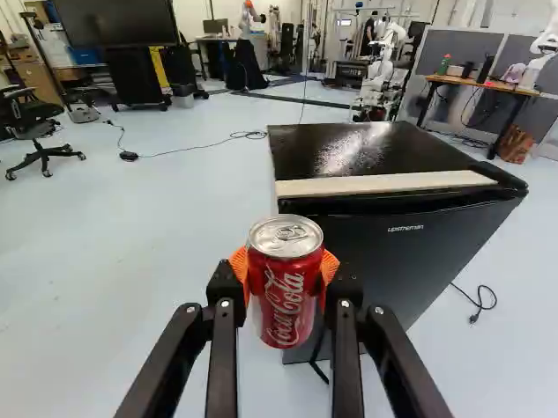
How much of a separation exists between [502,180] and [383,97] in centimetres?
287.5

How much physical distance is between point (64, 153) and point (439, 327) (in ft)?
11.62

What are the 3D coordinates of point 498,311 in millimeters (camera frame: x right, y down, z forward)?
(1113, 523, 981)

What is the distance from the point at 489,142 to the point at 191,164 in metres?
3.73

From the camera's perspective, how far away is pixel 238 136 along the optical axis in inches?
111.70

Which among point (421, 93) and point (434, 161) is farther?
point (421, 93)

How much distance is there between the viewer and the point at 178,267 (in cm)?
117.8

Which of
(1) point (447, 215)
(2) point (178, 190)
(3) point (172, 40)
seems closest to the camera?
(1) point (447, 215)

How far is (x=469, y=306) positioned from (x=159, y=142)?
3279 millimetres

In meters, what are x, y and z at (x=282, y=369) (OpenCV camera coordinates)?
(0.013, 0.617, 0.781)

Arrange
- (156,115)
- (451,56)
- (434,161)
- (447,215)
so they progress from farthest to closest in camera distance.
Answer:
1. (156,115)
2. (451,56)
3. (434,161)
4. (447,215)

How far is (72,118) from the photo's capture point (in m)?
3.30

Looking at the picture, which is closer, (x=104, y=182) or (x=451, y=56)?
(x=104, y=182)

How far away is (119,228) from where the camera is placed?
56.89 inches

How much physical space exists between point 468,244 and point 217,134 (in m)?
2.97

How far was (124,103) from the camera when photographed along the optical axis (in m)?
3.78

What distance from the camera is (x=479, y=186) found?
38.9 cm

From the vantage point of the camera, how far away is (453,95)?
2746 millimetres

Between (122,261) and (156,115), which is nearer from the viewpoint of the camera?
(122,261)

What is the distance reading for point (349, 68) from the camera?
17.899 feet

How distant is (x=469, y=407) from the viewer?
70.3 centimetres

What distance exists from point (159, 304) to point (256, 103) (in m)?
4.19

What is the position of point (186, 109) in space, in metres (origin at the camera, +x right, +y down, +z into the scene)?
(-1.664, -1.785, 3.935)
